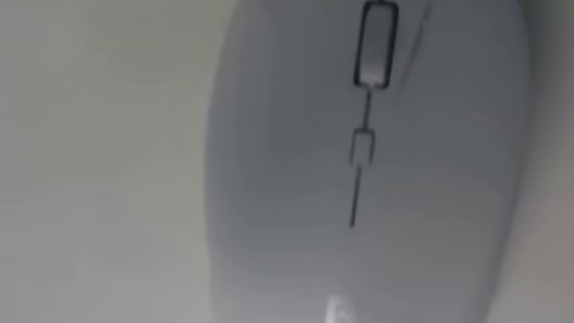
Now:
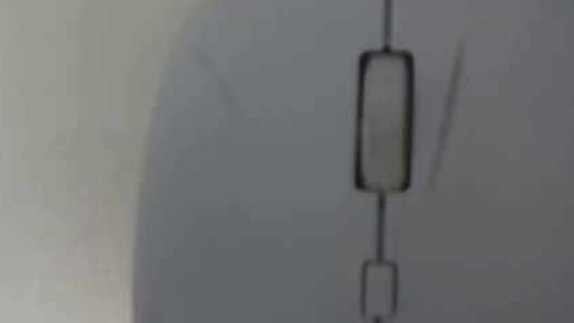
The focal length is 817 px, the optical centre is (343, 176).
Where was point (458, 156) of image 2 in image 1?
[417, 65]
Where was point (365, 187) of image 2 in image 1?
[359, 84]
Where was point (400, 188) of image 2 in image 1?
[382, 86]
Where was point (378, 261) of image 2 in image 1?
[364, 130]
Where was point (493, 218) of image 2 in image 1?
[439, 105]
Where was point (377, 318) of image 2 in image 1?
[359, 165]
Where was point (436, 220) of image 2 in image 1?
[402, 106]
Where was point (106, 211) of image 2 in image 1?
[180, 112]
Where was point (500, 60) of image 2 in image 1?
[447, 5]
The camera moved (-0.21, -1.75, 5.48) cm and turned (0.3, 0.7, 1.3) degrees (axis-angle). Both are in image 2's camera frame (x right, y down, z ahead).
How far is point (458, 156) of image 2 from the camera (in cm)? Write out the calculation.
Match in image 1: (417, 65)
Lens distortion: small
Corrected for the turn = (417, 65) rotated by (-0.3, -0.7, -1.3) degrees = (404, 68)
Parallax in y = 68 - 156 = -88 px
Pixels from centre = 68 - 176 = -108 px
Depth = (focal length * move down - pixels from centre * move ahead) / parallax = (817 * (-1.75) - (-108) * 5.48) / (-88) = (-1429.75 - (-591.84)) / (-88) = -837.91 / (-88) = 9.5 cm
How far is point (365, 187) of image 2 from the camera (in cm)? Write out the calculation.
Match in image 1: (359, 84)
Lens distortion: small
Corrected for the turn = (359, 84) rotated by (-0.3, -0.7, -1.3) degrees = (347, 88)
Parallax in y = 88 - 187 = -99 px
Pixels from centre = 88 - 176 = -88 px
Depth = (focal length * move down - pixels from centre * move ahead) / parallax = (817 * (-1.75) - (-88) * 5.48) / (-99) = (-1429.75 - (-482.24)) / (-99) = -947.51 / (-99) = 9.6 cm
